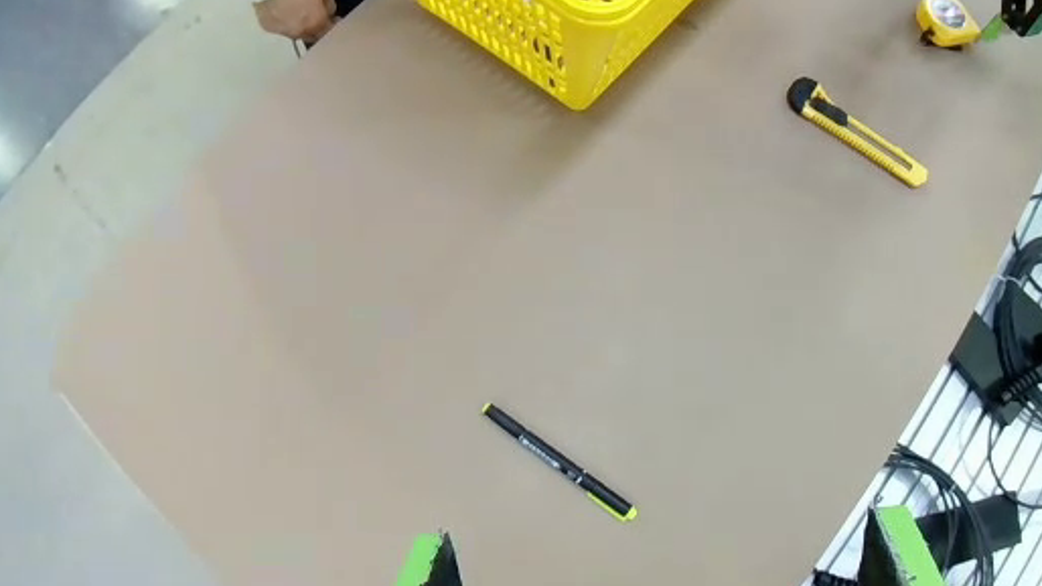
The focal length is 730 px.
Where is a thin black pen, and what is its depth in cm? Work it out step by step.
Location: (560, 463)
Edge pixels: (483, 408), (634, 518)
Apparent size = sqrt((634 - 483)^2 + (518 - 408)^2) = 187 px
Real size: about 13.5 cm
Depth = focal length * real size / apparent size = 730 * 13.5 / 187 = 52.7 cm
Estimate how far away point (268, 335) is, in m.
0.52
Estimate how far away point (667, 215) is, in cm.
57.9
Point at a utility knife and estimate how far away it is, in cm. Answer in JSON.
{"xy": [856, 132], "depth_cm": 60.7}
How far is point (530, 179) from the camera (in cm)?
57.5
